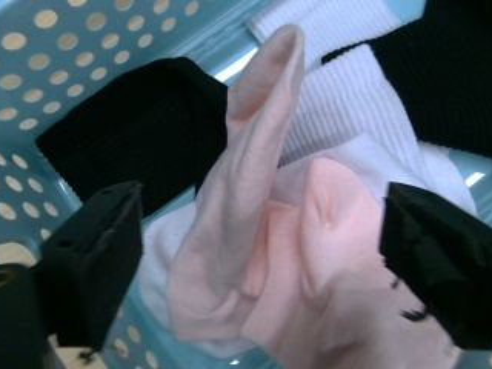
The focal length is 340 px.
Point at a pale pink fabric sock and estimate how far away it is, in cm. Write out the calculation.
Location: (209, 294)
Edge pixels: (200, 339), (264, 43)
Size in the image = sqrt((264 - 200)^2 + (339 - 43)^2) = 303 px
Physical size ≈ 14.2 cm
Distance = focal length * physical size / size in the image = 340 * 14.2 / 303 = 15.9 cm
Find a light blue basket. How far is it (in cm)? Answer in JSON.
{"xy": [23, 57], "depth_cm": 13.7}
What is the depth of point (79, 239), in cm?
6.7
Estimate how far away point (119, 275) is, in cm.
7.8
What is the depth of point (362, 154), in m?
0.152
